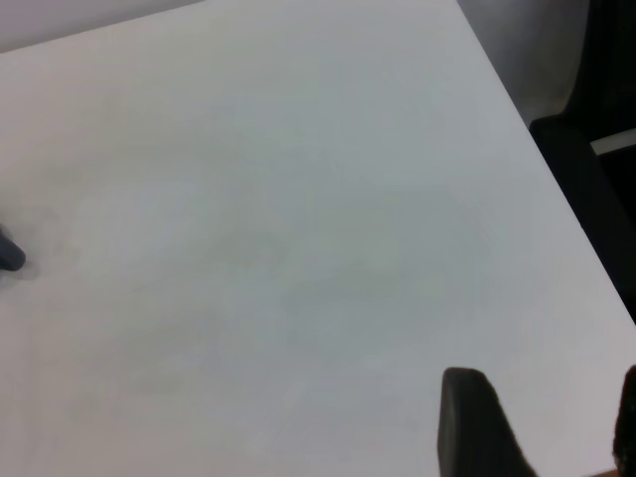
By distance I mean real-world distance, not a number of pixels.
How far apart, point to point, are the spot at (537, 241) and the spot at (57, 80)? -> 52.0 cm
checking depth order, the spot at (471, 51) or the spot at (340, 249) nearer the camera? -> the spot at (340, 249)
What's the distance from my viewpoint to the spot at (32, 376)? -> 50.0 cm
